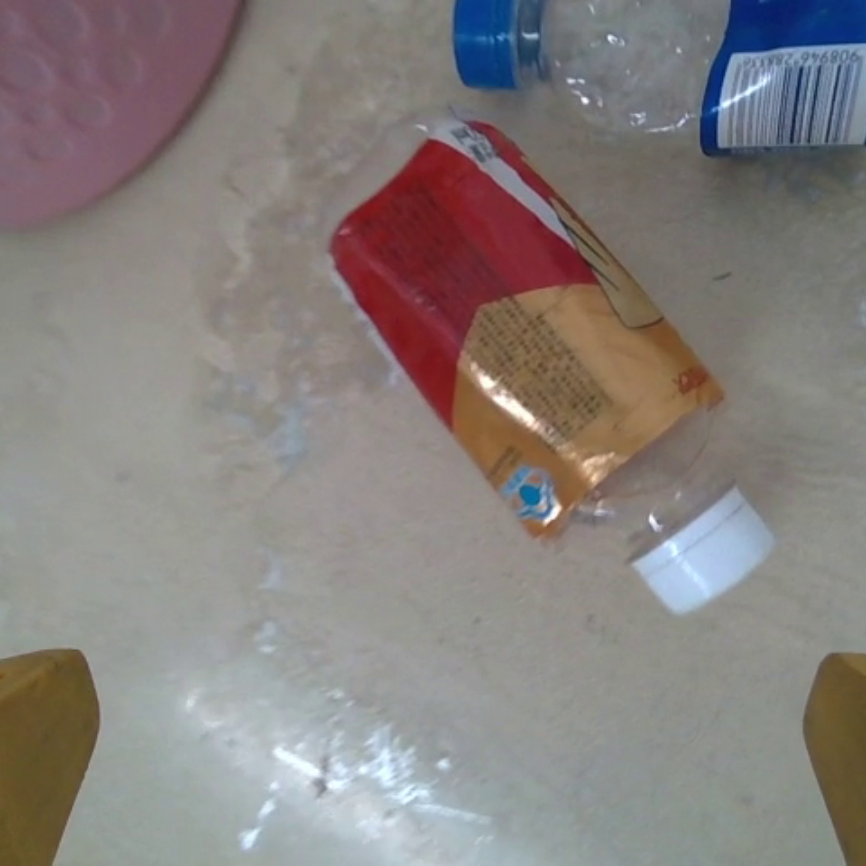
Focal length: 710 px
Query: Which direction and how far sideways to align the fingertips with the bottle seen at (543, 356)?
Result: Right by 2.0 centimeters
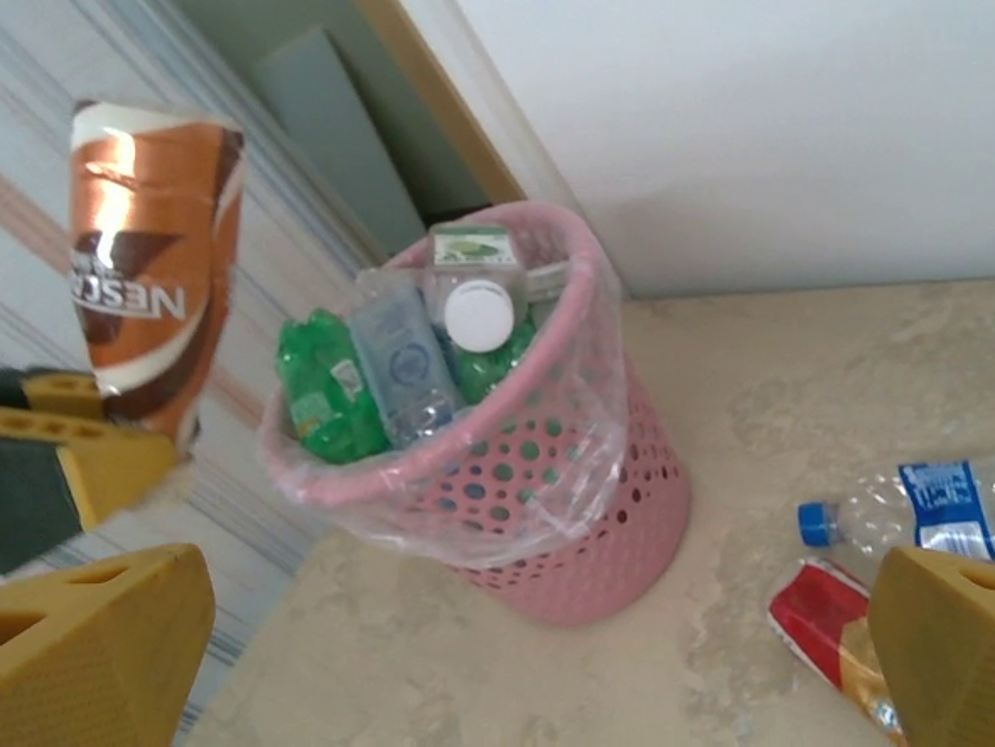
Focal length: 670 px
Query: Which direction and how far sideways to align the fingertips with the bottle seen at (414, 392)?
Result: Left by 8.0 centimeters
